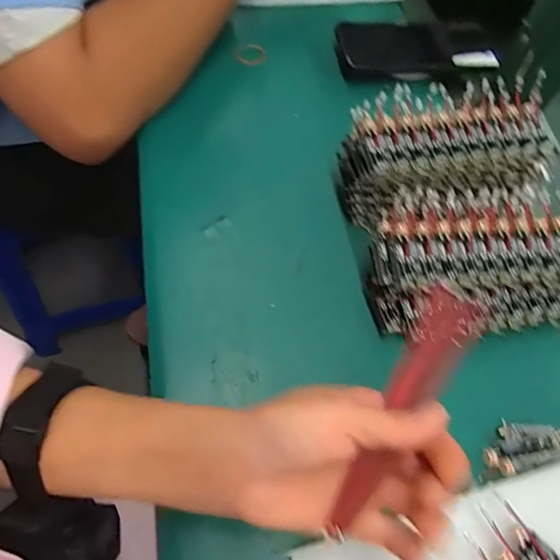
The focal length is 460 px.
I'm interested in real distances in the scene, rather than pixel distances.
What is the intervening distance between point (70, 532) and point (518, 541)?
0.244m

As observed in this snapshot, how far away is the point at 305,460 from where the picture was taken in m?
0.196

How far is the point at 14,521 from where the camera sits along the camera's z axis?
0.232 metres

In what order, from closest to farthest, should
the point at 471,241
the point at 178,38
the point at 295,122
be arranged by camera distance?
the point at 471,241, the point at 178,38, the point at 295,122

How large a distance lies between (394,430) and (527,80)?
32.2 centimetres

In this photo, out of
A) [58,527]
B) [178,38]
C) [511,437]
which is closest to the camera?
[58,527]

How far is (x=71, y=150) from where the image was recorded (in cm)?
38.5

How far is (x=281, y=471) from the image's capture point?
0.641 ft

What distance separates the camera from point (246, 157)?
1.554ft

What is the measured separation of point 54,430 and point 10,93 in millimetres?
262

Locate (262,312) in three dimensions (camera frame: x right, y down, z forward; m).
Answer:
(-0.020, 0.037, 0.527)

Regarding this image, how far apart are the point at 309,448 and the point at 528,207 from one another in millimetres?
267

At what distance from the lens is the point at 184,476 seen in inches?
7.99

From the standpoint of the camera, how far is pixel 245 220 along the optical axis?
499 mm

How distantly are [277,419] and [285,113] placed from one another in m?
0.359

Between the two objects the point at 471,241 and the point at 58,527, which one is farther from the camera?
the point at 471,241

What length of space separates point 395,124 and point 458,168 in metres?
0.058

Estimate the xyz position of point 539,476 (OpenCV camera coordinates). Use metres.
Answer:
(0.161, 0.122, 0.286)

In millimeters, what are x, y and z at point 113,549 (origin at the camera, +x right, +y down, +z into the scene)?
(-90, 146, 250)

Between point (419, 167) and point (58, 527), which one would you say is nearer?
point (58, 527)

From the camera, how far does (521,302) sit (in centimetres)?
34.1

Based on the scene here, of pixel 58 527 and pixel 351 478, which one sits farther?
pixel 58 527

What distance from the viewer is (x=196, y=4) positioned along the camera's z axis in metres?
0.406
